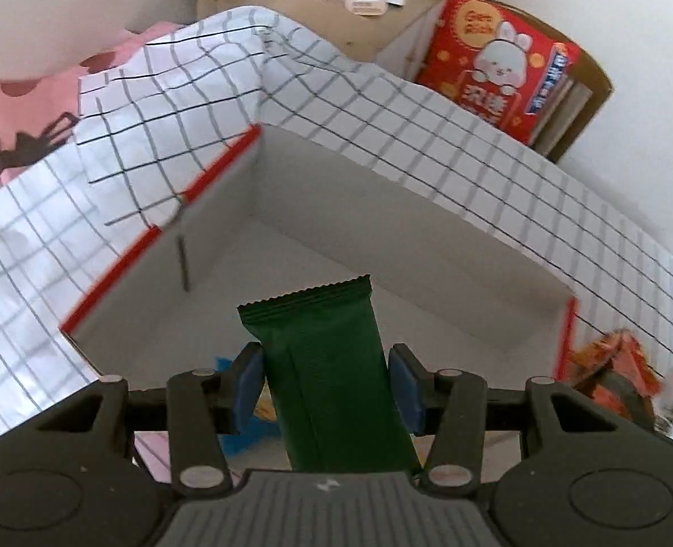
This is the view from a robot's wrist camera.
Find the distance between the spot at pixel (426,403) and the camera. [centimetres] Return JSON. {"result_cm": 9.3}
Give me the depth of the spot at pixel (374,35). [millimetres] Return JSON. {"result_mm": 538}
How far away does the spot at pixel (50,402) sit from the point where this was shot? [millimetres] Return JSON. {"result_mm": 257}
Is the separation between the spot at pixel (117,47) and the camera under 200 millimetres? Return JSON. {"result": false}
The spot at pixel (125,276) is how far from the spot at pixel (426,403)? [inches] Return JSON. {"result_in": 7.6}
